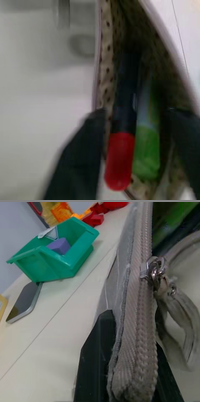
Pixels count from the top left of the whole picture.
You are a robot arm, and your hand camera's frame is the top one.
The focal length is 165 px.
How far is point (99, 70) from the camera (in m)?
0.131
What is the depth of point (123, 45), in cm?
13.8
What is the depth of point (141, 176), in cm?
10.7
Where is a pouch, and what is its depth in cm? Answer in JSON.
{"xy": [104, 54], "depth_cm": 12.8}
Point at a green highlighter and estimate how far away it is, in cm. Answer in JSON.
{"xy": [148, 143], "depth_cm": 10.7}
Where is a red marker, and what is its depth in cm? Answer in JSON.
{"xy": [122, 138], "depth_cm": 10.6}
